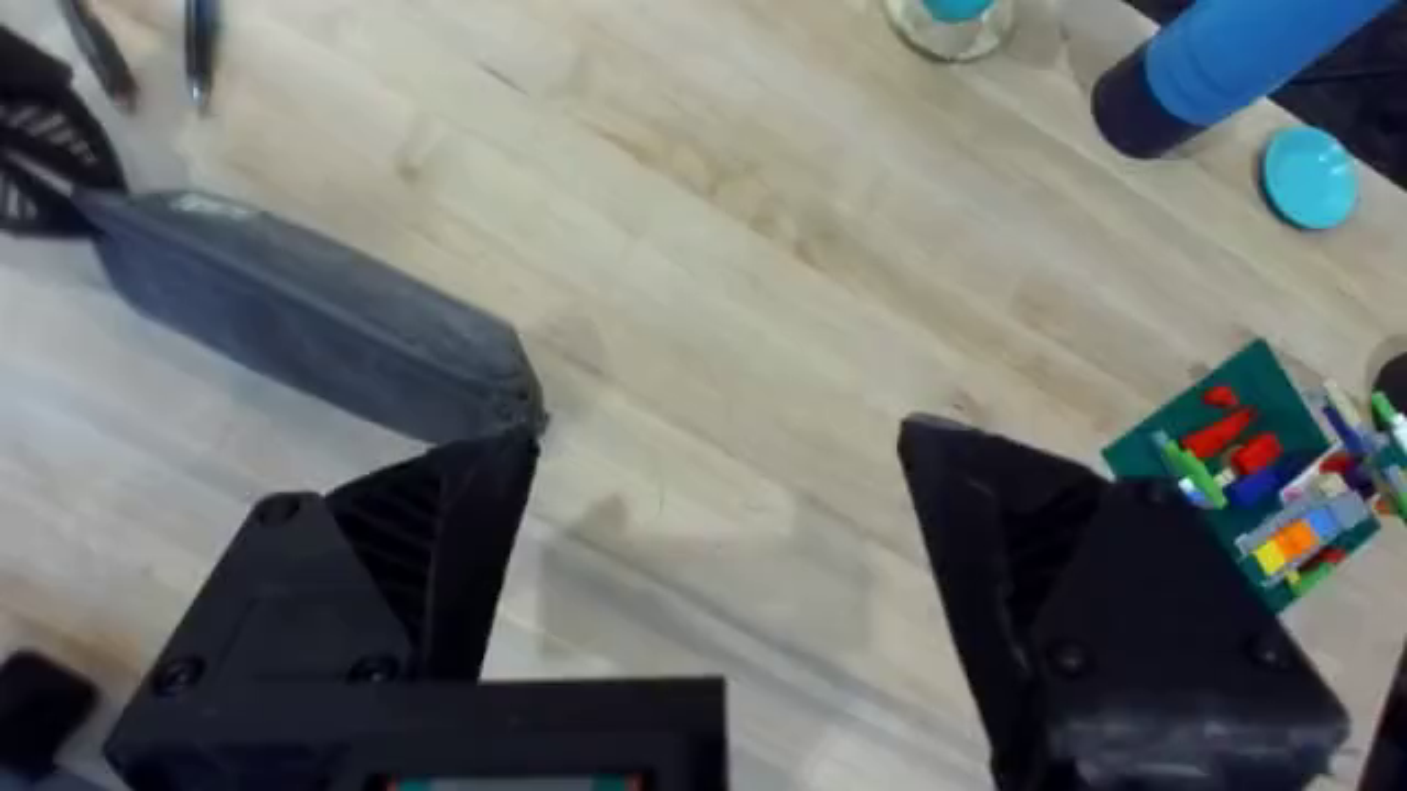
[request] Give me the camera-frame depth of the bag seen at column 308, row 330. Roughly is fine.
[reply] Estimated at 15 inches.
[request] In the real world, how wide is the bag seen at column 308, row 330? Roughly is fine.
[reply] 3 inches wide.
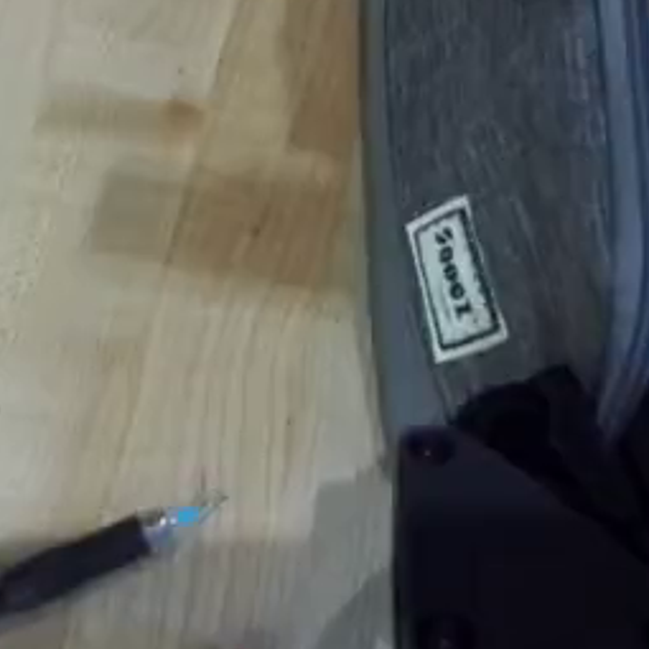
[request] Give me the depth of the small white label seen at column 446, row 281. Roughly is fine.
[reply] Estimated at 9 inches.
